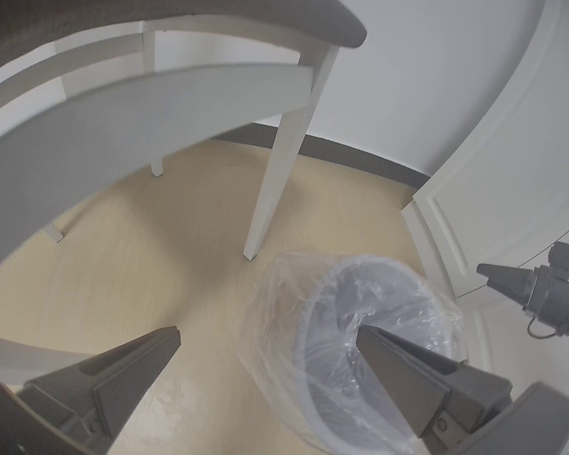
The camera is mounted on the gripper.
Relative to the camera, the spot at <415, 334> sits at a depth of 8.8 inches.
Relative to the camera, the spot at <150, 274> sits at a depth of 13.8 inches.
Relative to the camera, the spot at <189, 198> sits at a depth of 19.3 inches.
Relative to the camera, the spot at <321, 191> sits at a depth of 26.2 inches.
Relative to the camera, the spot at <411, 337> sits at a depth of 8.9 inches.
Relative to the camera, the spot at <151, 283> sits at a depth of 13.5 inches.
